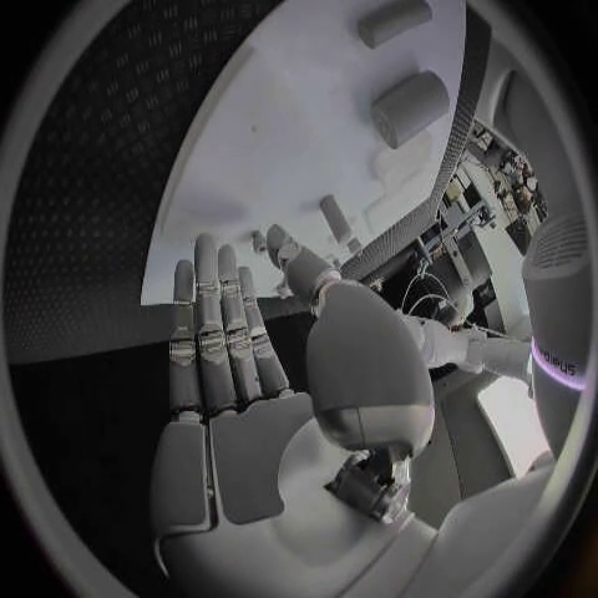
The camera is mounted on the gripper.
Can you tell me which is farther away, the surface at x=379, y=136 or the surface at x=224, y=166?
1. the surface at x=379, y=136 2. the surface at x=224, y=166
Answer:
1. the surface at x=379, y=136
Can you tell me which is farther away, the surface at x=329, y=201 or the surface at x=265, y=136?
1. the surface at x=265, y=136 2. the surface at x=329, y=201
Answer:
2. the surface at x=329, y=201
Can you tell me which is farther away, the surface at x=298, y=229 or the surface at x=273, y=157?
1. the surface at x=298, y=229 2. the surface at x=273, y=157
Answer:
1. the surface at x=298, y=229
What distance is the surface at x=312, y=209 from the camera at?
1. 31.2 centimeters 2. 55.3 centimeters 3. 98.0 centimeters 4. 17.6 centimeters
Answer:
4. 17.6 centimeters
Length of the straight line joining the surface at x=329, y=201 and the surface at x=265, y=136?
1. 19.2 centimeters 2. 1.8 centimeters 3. 8.7 centimeters 4. 4.0 centimeters
Answer:
3. 8.7 centimeters
